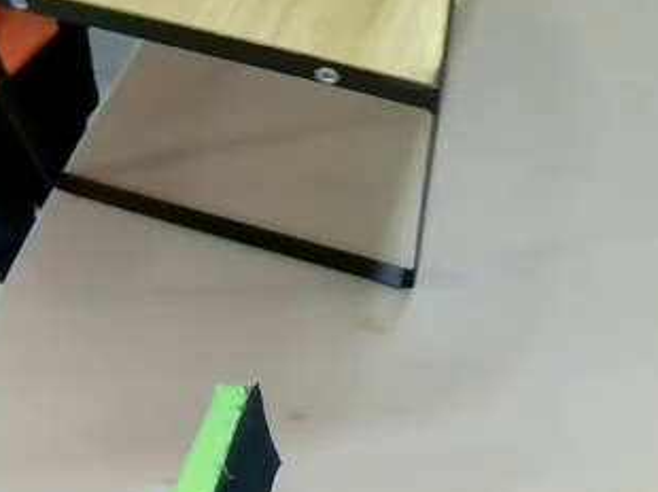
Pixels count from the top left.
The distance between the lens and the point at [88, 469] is 13.5 inches.
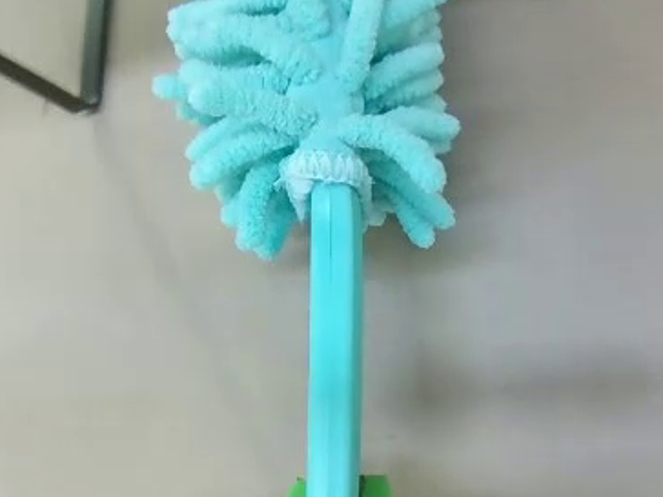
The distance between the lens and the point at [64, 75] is 12.5 inches.
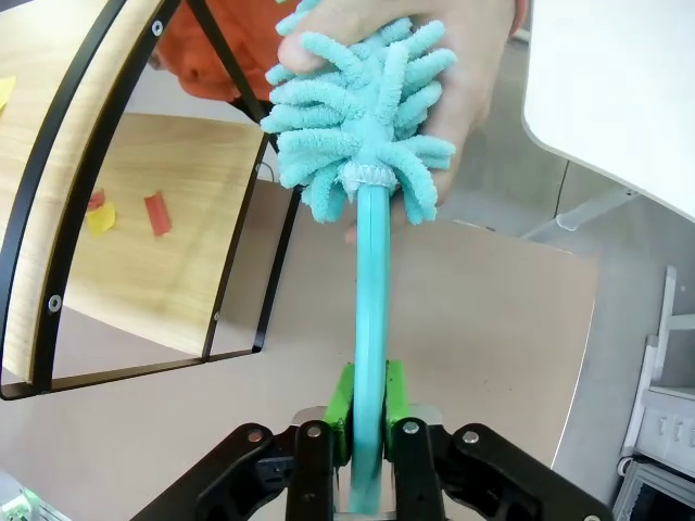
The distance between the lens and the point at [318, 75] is 5.1 inches.
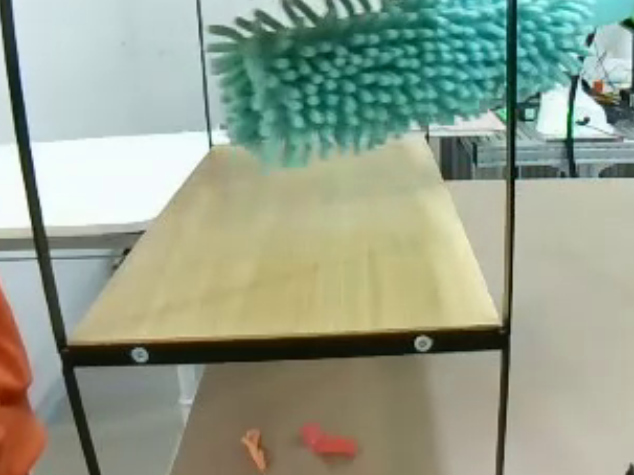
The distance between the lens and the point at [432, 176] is 21.6 inches.
